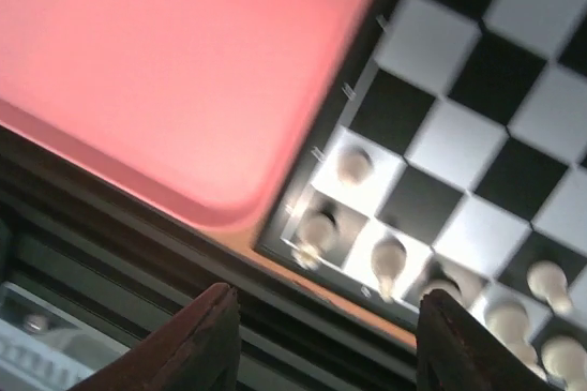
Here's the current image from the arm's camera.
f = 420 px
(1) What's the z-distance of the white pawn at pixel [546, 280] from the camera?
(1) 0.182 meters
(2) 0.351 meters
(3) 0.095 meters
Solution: 1
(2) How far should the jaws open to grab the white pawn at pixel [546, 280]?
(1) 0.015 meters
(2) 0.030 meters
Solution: 1
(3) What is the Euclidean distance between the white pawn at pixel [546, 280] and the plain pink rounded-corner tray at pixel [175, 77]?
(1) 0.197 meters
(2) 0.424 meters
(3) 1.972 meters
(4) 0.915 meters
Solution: 1
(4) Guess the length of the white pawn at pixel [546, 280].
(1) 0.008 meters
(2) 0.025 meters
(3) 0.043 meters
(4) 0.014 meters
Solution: 2
